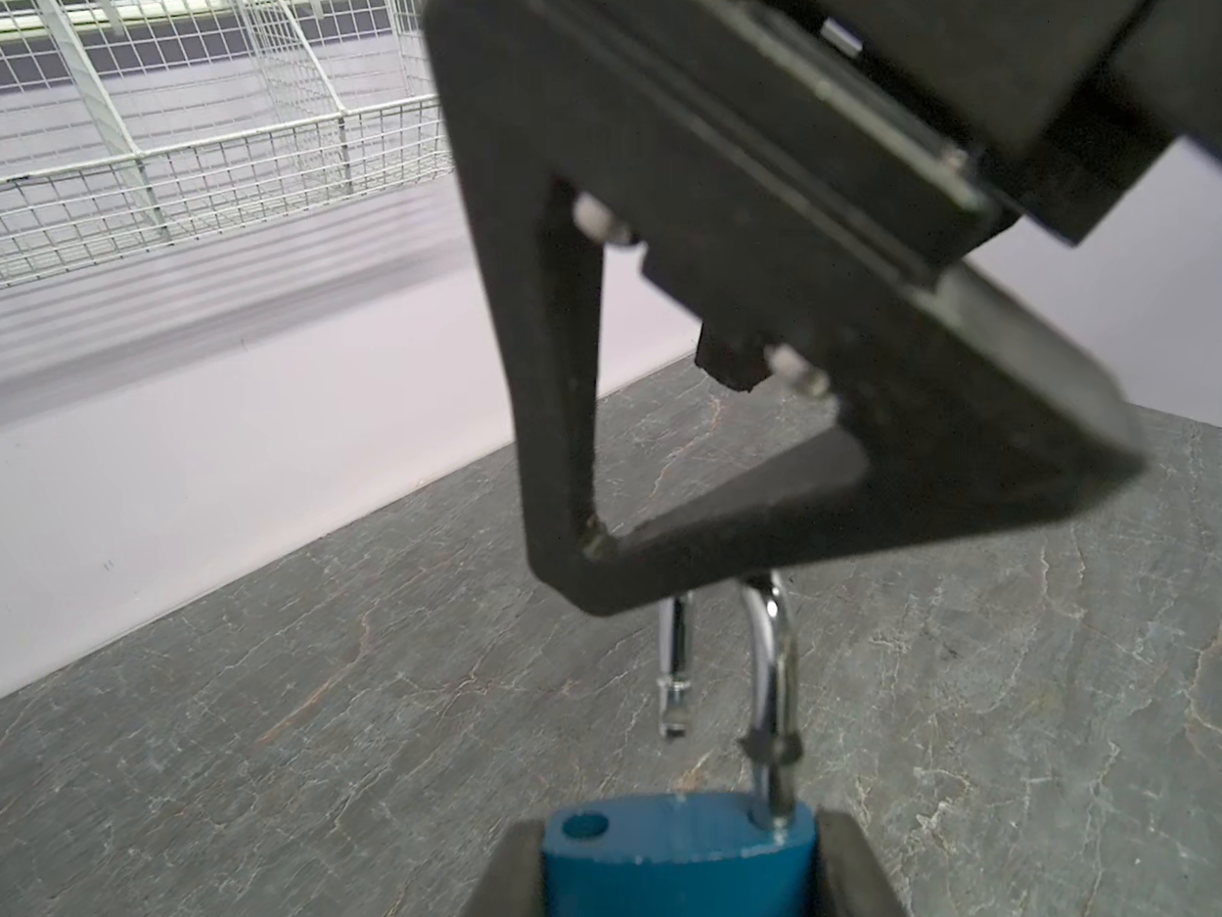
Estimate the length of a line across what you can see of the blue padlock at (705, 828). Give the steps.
Physical size ≈ 3.6 cm
Opposite edges: (546, 828), (815, 828)
Size in the image = 815 - 546 = 269 px
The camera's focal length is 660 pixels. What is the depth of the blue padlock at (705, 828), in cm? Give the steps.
Depth = focal length · physical size / size in the image = 660 · 3.6 / 269 = 8.8 cm
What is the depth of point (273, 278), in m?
0.551
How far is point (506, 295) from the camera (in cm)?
6.8
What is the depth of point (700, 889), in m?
0.084
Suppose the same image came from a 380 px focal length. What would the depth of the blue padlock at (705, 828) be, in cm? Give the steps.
Depth = focal length · physical size / size in the image = 380 · 3.6 / 269 = 5.1 cm
